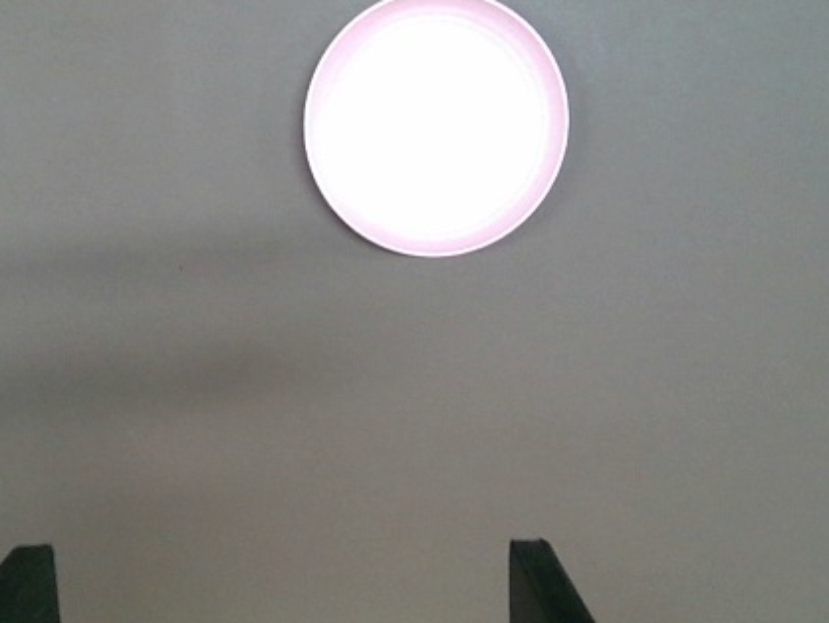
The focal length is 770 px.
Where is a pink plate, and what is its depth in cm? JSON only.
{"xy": [437, 98], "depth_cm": 57.9}
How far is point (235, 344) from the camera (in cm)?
62.7
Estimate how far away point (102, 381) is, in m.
0.64
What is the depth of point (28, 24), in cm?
58.1
